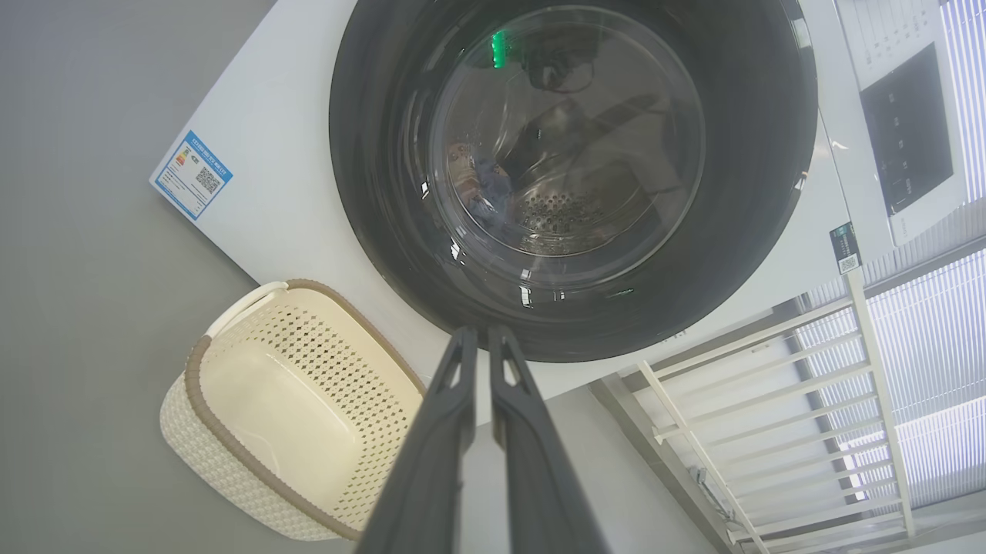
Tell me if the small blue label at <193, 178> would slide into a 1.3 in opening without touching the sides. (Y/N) N
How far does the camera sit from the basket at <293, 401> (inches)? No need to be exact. 21
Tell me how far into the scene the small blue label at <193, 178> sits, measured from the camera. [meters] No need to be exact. 0.47
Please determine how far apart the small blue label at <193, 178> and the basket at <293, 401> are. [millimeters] 328
